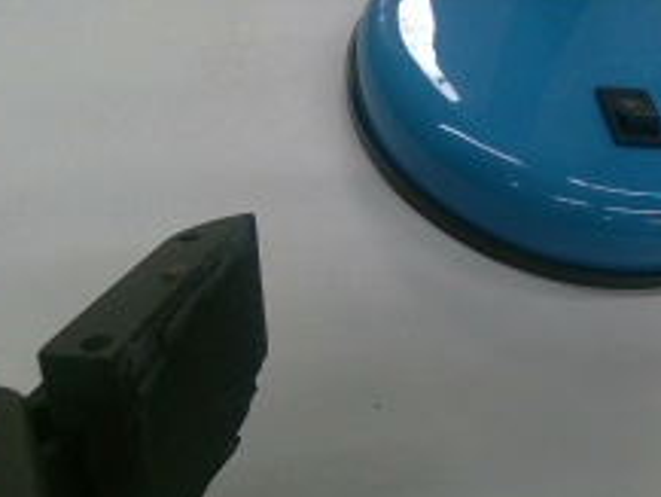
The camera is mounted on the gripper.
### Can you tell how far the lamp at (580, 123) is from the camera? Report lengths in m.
about 0.162 metres

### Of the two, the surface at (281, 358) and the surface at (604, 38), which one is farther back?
the surface at (604, 38)

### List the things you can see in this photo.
A dark gripper finger, a shiny blue rounded object with a black switch, and a plain whitish surface.

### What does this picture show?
A dark gripper finger reaches in from the lower left over a plain whitish surface, with a glossy blue rounded object that has a black switch at the upper right.

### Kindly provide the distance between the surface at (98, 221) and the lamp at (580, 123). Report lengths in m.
about 0.121 metres

